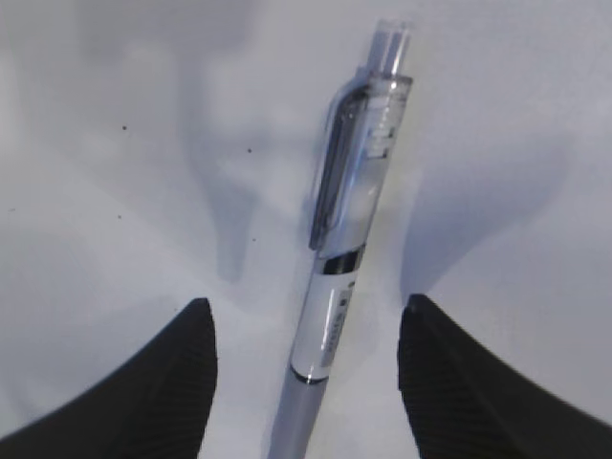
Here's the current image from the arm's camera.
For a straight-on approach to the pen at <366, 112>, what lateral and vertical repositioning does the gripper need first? 1.5 cm to the right, then 4.9 cm up
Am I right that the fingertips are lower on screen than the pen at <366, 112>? yes
